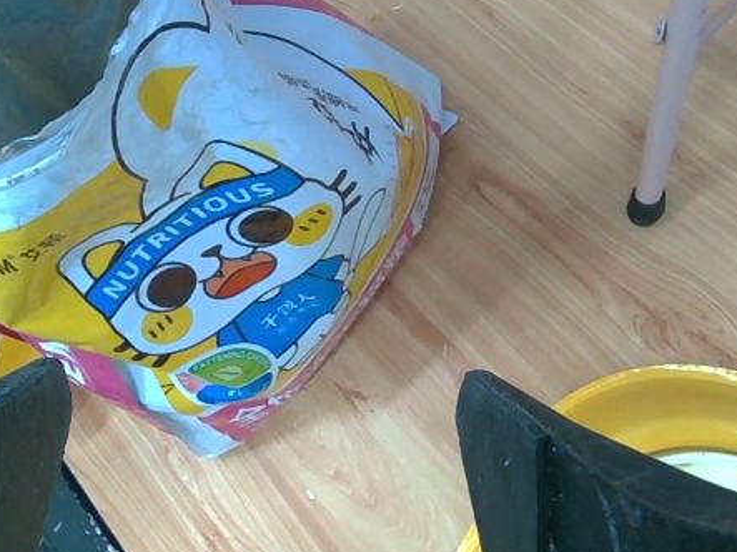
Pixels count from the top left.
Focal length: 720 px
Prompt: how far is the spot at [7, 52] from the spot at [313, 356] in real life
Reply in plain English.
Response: I get 223 millimeters.

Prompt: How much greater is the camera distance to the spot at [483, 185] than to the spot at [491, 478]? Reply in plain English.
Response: 341 millimeters.

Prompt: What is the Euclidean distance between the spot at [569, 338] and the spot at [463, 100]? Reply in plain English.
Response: Around 167 millimeters, point to point.

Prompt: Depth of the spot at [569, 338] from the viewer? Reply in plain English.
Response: Maybe 437 millimeters.

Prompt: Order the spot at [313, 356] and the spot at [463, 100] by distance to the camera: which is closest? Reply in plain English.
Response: The spot at [313, 356] is closer to the camera.

